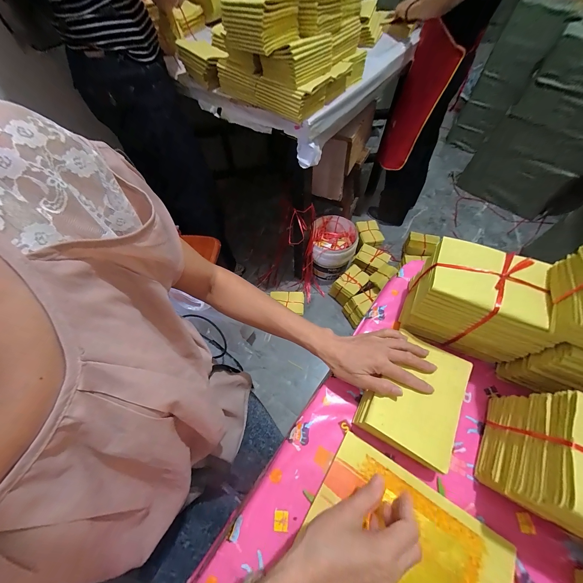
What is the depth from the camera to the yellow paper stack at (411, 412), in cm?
37.5
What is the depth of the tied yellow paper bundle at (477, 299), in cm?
39.7
